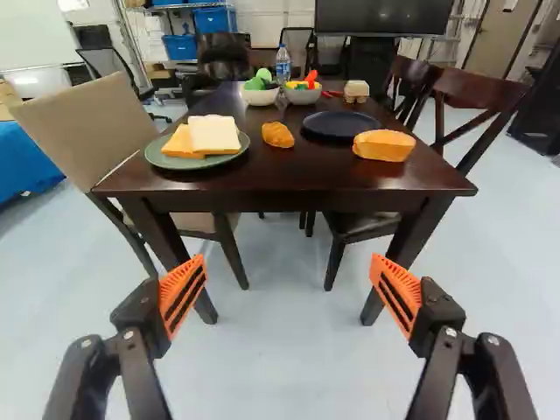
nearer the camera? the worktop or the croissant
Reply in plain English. The worktop, it seems.
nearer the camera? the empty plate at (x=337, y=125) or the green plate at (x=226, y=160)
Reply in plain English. The green plate, it seems.
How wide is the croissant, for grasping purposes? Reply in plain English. Just about 8.6 centimetres.
